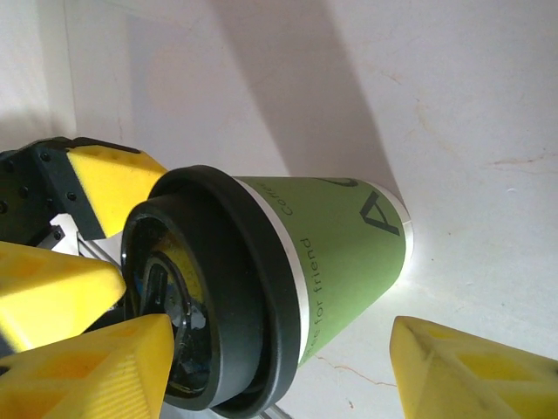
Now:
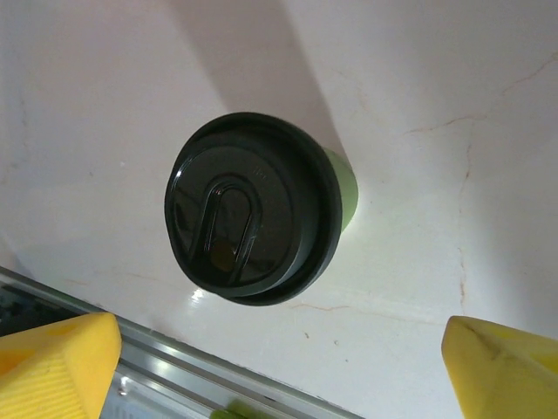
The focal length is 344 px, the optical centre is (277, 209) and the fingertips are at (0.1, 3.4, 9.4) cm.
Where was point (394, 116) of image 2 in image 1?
[469, 139]
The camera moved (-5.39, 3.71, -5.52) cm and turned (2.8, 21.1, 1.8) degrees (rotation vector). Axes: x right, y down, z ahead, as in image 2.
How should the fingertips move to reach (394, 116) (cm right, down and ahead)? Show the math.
In image 1: (469, 139)
Lens distortion: small
Without the rotation = (469, 139) rotated by (-2.8, -21.1, -1.8) degrees = (323, 160)
Shift in x = 323 − 394 = -71 px
Pixels from centre = 323 − 277 = 46 px
Depth = (focal length × move right − pixels from centre × move ahead) ÷ shift = (344 × (-5.39) − 46 × (-5.52)) ÷ (-71) = (-1854.16 − (-253.92)) ÷ (-71) = -1600.24 ÷ (-71) = 22.5 cm
Right of the camera = (x − centre x) × depth ÷ focal length = (394 − 277) × 22.5 ÷ 344 = 7.7 cm
Down from the camera = (y − centre y) × depth ÷ focal length = (116 − 209) × 22.5 ÷ 344 = -6.1 cm
Offset = (right, down, depth) − fingertips = (7.7, -6.1, 22.5) − (0.1, 3.4, 9.4) = (7.6, -9.5, 13.1) cm
Between the fingers? no
